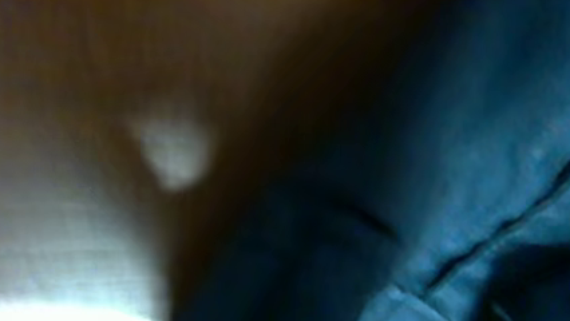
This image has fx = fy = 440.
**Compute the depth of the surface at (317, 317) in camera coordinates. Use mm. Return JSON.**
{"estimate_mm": 86}

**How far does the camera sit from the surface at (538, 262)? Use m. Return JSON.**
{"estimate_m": 0.110}

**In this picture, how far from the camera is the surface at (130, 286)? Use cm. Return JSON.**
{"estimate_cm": 7.5}

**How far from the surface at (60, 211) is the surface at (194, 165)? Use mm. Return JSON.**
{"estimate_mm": 21}

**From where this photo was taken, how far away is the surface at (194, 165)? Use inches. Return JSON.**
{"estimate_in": 2.6}

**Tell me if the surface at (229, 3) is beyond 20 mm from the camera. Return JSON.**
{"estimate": true}

